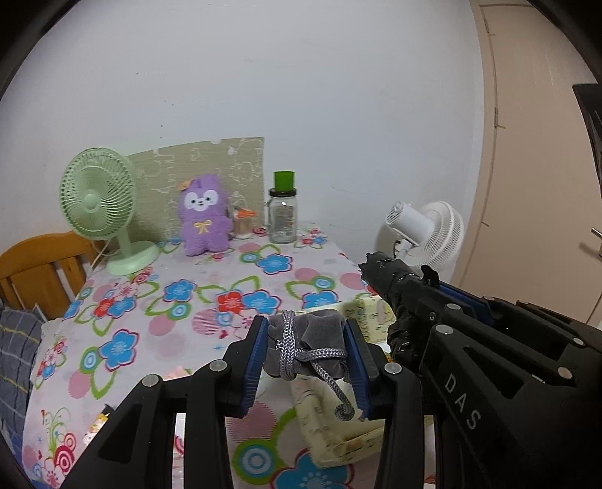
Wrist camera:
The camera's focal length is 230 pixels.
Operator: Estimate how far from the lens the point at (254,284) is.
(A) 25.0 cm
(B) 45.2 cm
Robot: (B) 45.2 cm
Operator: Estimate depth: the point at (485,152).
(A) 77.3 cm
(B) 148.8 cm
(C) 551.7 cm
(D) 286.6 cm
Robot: (A) 77.3 cm
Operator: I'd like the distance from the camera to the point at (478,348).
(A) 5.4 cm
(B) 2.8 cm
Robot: (A) 5.4 cm
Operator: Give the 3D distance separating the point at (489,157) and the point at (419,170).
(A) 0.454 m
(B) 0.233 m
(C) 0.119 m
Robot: (A) 0.454 m
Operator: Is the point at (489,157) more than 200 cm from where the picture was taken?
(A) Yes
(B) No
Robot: (B) No
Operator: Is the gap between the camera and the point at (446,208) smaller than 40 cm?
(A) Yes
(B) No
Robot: (B) No
